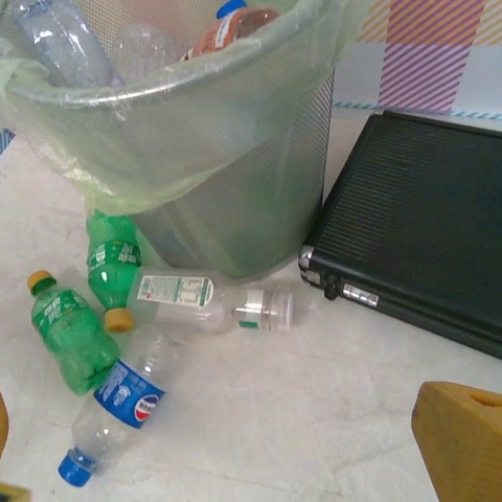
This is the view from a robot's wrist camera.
Query: After spinning the image half a turn, is the flat black case at (442,235) on the right-hand side?
Result: no
Query: If you push the white cap at (281,311) sideways from its left side, as seen from the camera, does it move away from the gripper or toward the gripper?
Result: away from the gripper
